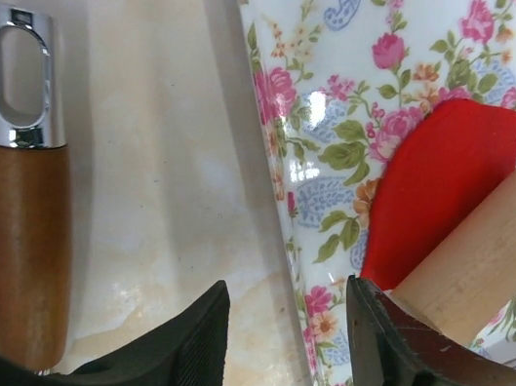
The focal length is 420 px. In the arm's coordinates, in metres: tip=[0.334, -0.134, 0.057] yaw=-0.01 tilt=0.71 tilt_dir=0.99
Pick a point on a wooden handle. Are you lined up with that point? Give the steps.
Wooden handle: at (23, 177)
Where the gripper would land if it went straight down: (255, 254)
Gap right in the picture ≈ -0.077 m
Gap up in the picture ≈ 0.042 m
Picture right, in the arm's axes = (cos(yaw), sin(yaw)) = (cos(-0.01), sin(-0.01)) = (1.000, -0.010)
Picture up, in the arm's axes = (-sin(yaw), cos(yaw)) = (0.010, 1.000)
Move = gap right * picture right + gap up * picture up = -0.077 * (1.000, -0.010) + 0.042 * (0.010, 1.000) = (-0.077, 0.043) m
Target = tip + move = (0.334, -0.134) + (-0.077, 0.043) = (0.257, -0.091) m
Length of the move = sqrt((-0.077)^2 + 0.043^2) = 0.088 m
Lined up (within 0.02 m)? 0.088 >= 0.02, so no
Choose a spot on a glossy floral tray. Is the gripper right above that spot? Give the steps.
Glossy floral tray: at (360, 62)
Where the gripper would land if it went straight down: (255, 254)
Gap right in the picture ≈ 0.044 m
Gap up in the picture ≈ 0.079 m
Picture right, in the arm's axes = (cos(yaw), sin(yaw)) = (cos(-0.01), sin(-0.01)) = (1.000, -0.010)
Picture up, in the arm's axes = (-sin(yaw), cos(yaw)) = (0.010, 1.000)
Move = gap right * picture right + gap up * picture up = 0.044 * (1.000, -0.010) + 0.079 * (0.010, 1.000) = (0.045, 0.079) m
Target = tip + move = (0.334, -0.134) + (0.045, 0.079) = (0.379, -0.055) m
Length of the move = sqrt(0.045^2 + 0.079^2) = 0.091 m
Lined up (within 0.02 m)? 0.091 >= 0.02, so no
